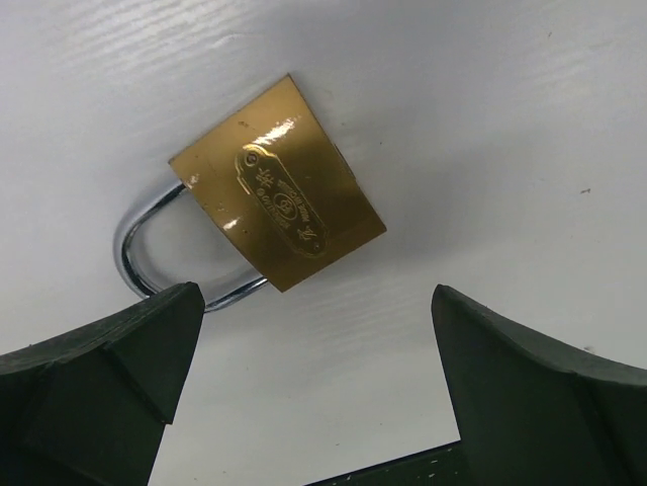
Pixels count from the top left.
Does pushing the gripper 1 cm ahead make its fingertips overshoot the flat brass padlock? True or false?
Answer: false
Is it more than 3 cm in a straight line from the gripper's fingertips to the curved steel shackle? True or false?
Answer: true
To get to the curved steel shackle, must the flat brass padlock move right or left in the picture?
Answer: left
